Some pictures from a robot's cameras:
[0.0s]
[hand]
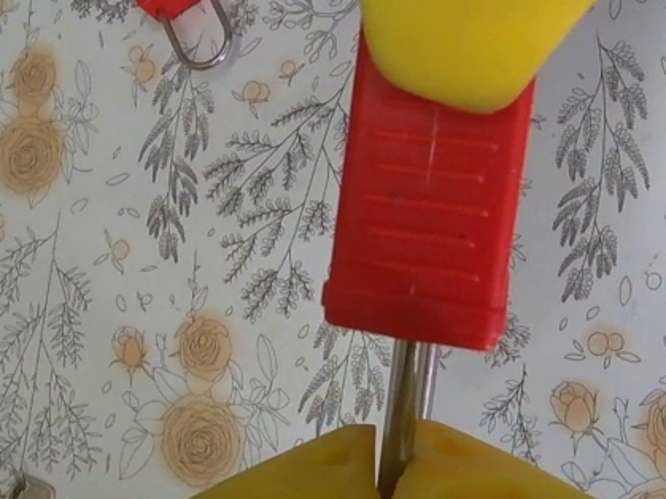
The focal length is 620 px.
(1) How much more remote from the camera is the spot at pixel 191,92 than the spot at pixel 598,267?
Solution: 0.063 m
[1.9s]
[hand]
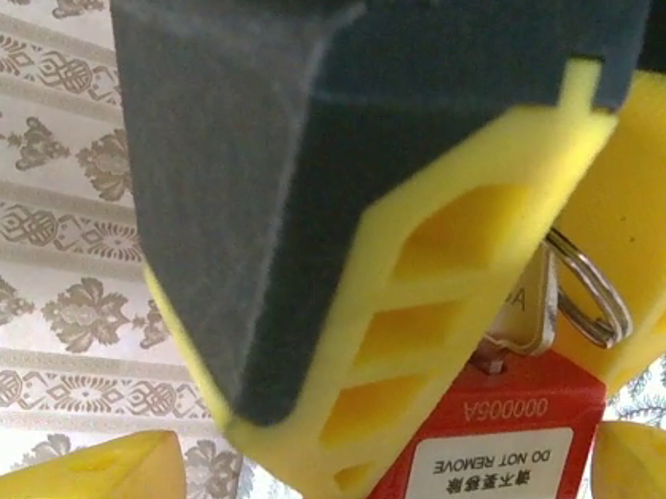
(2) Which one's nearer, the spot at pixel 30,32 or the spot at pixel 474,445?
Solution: The spot at pixel 474,445
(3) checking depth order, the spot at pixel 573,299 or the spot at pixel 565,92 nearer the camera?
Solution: The spot at pixel 565,92
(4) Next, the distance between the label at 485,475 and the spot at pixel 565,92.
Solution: 0.059 m
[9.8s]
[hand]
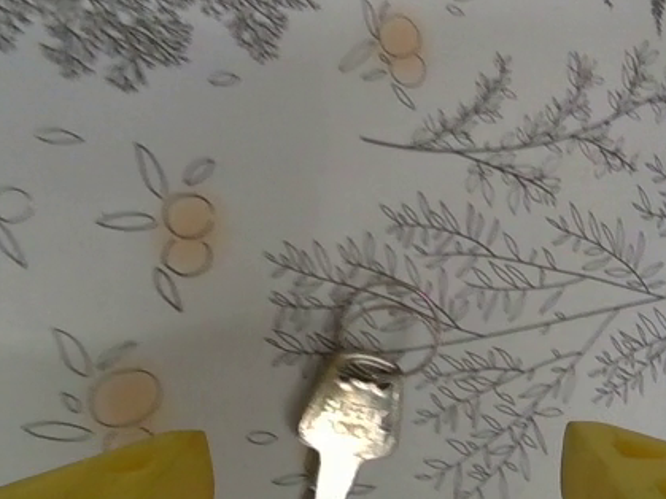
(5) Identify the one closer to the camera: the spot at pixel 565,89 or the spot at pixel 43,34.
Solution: The spot at pixel 43,34
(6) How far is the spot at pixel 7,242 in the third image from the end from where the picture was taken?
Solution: 0.327 m
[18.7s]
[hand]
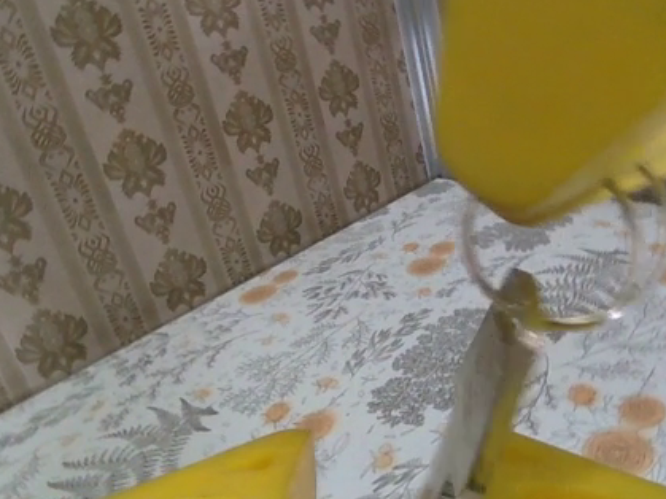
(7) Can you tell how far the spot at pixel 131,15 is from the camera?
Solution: 0.622 m
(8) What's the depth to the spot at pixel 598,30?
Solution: 0.051 m
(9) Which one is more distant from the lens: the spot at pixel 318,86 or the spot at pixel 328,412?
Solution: The spot at pixel 318,86
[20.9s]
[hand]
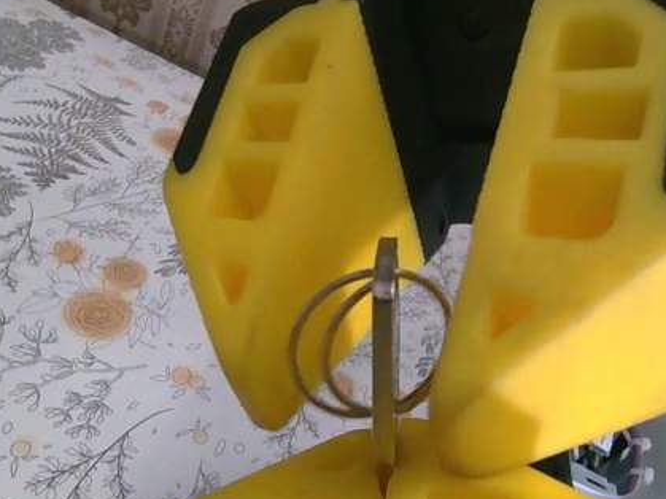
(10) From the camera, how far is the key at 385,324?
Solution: 0.078 m
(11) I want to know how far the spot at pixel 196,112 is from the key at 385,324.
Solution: 0.049 m
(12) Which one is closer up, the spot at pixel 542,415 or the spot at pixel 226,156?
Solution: The spot at pixel 542,415
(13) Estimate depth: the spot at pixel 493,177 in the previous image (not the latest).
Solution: 0.068 m
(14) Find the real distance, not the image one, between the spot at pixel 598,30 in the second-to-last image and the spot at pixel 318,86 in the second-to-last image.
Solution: 0.749 m
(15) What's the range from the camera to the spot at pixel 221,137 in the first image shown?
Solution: 0.295 m
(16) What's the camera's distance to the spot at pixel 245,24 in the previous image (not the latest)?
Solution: 0.701 m
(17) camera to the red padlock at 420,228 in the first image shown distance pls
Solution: 0.066 m
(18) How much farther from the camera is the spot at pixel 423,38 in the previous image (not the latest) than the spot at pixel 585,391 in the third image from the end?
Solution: 0.673 m
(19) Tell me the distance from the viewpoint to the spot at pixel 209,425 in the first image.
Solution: 0.283 m
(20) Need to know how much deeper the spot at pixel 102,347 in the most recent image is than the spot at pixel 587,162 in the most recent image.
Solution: 0.308 m
